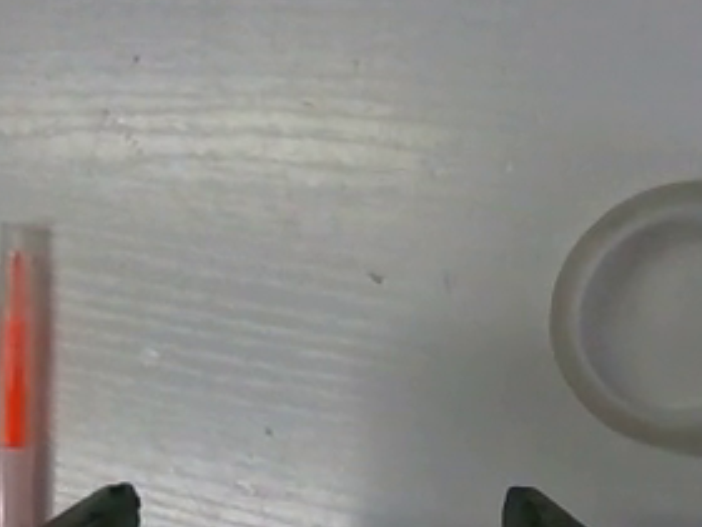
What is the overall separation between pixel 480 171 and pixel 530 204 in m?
0.013

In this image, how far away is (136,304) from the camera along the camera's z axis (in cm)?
22.8

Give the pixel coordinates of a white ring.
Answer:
[688,312]

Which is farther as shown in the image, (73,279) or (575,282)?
(73,279)

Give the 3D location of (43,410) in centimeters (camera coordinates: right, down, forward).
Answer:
(-7.3, 3.5, 23.2)

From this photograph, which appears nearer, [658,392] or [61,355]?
[658,392]

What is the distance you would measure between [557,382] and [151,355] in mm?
92

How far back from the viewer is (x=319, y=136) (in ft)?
0.723

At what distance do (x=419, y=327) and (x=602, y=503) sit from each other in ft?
0.175

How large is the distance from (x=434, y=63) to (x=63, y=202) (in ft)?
0.300

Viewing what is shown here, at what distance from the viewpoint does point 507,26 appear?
0.212 m

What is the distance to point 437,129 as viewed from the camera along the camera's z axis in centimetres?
21.4

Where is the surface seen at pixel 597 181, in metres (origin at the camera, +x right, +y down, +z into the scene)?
(0.051, -0.016, 0.206)

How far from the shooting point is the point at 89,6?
0.771 feet

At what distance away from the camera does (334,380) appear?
216mm

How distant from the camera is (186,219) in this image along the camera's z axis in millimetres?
227

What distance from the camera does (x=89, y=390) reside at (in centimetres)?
23.0
